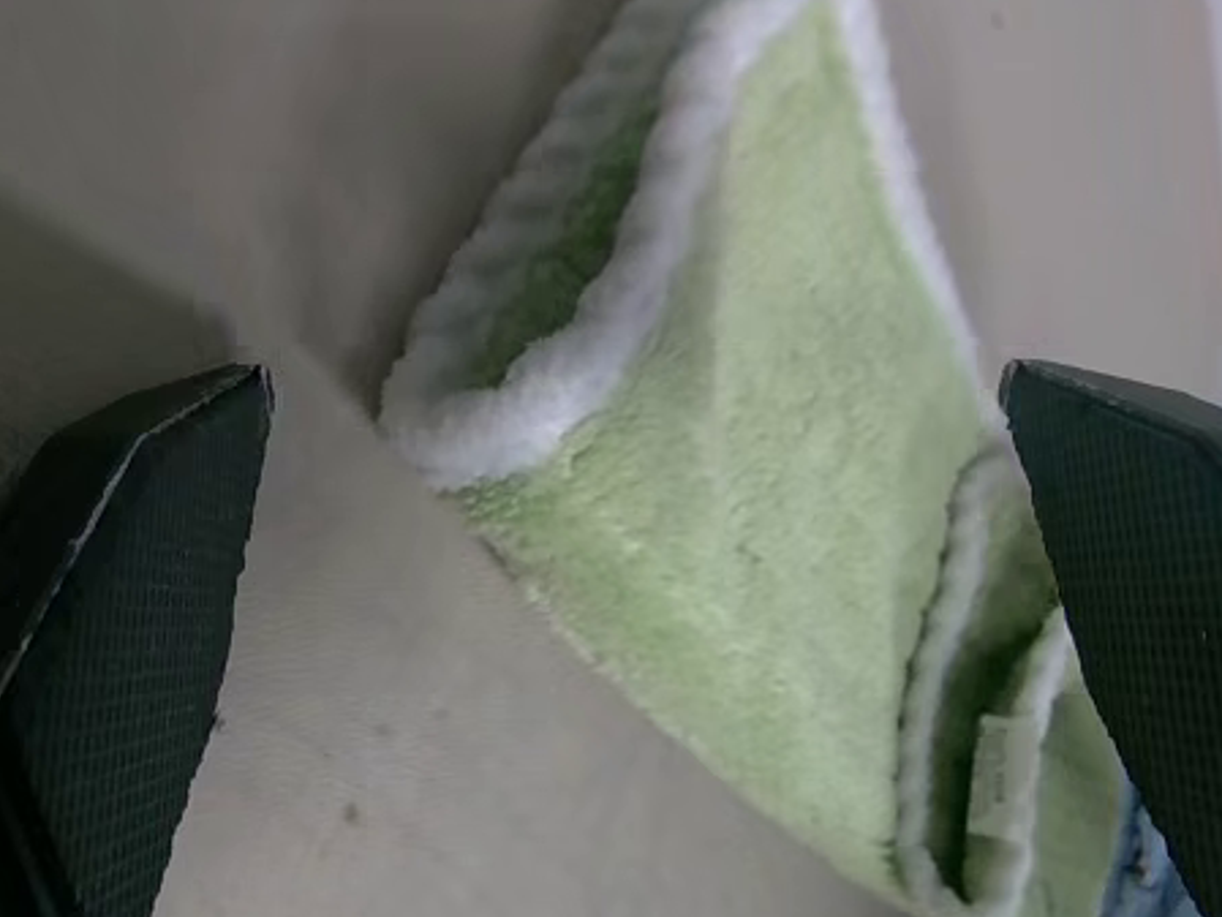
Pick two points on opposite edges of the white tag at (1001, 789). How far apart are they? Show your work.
True span ≈ 2.1 cm
Endpoints: (997, 837), (1009, 720)
Apparent span = √((1009 - 997)² + (837 - 720)²) = 118 px
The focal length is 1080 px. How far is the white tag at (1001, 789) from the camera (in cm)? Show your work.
Depth = focal length × true span / apparent span = 1080 × 2.1 / 118 = 19.2 cm
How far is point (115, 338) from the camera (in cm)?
8.9
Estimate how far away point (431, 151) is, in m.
0.113
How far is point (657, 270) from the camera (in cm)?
11.0
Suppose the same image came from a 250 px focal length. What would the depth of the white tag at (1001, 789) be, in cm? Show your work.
Depth = focal length × true span / apparent span = 250 × 2.1 / 118 = 4.4 cm
